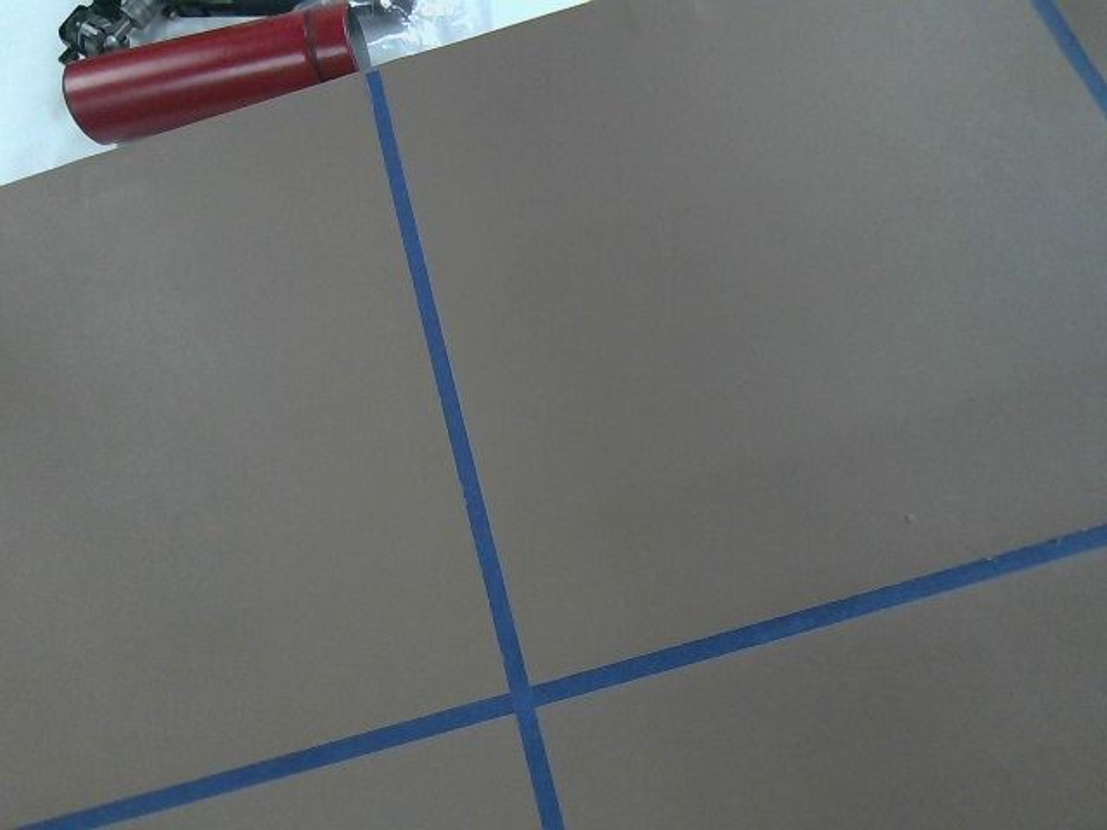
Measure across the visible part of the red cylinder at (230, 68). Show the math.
Real size ≈ 19.5 cm
Edge pixels: (69, 109), (350, 39)
Apparent size = √((350 − 69)² + (109 − 39)²) = 290 px
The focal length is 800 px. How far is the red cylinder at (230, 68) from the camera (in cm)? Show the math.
Depth = focal length × real size / apparent size = 800 × 19.5 / 290 = 53.8 cm
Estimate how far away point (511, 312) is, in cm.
45.3
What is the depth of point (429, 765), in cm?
38.7
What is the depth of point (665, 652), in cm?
38.9
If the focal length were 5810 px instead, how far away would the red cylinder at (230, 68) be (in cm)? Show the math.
Depth = focal length × real size / apparent size = 5810 × 19.5 / 290 = 390.7 cm
